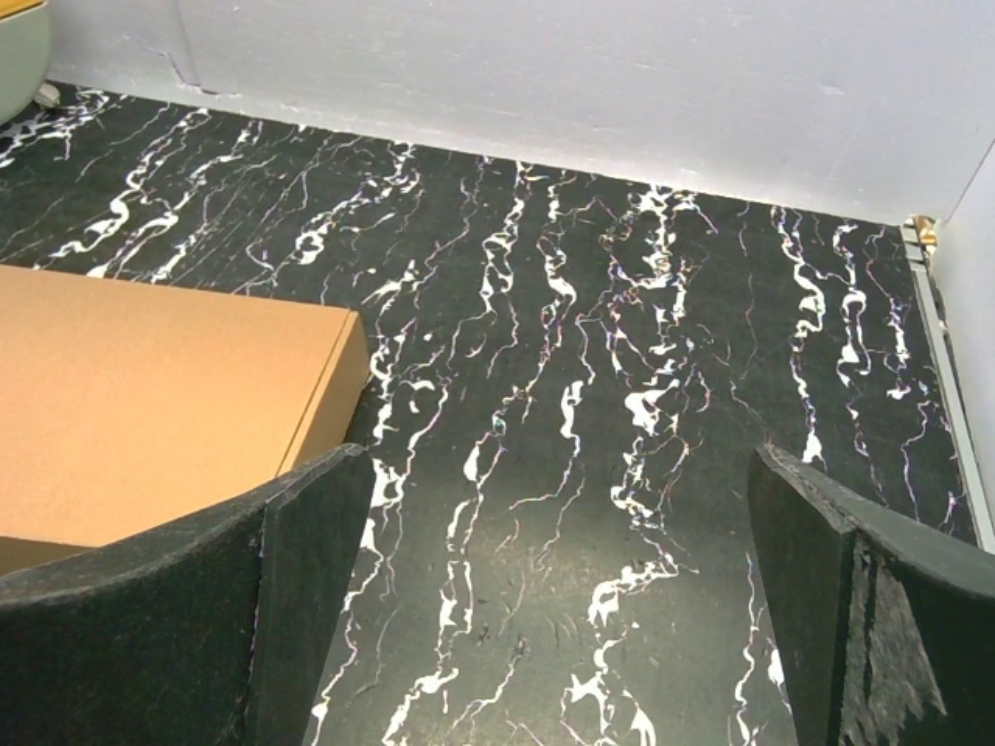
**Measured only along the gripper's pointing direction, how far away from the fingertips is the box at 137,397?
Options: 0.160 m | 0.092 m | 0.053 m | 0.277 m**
0.160 m

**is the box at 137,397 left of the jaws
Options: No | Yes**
Yes

